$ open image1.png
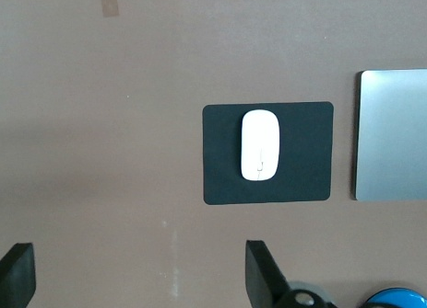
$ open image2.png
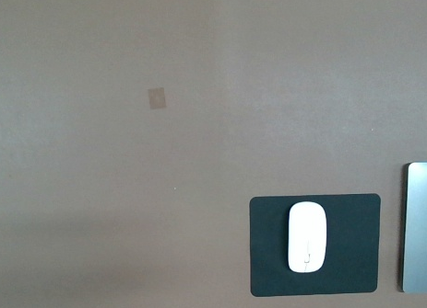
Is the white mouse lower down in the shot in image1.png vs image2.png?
no
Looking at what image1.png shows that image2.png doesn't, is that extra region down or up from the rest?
down
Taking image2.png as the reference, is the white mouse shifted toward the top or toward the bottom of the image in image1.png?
toward the top
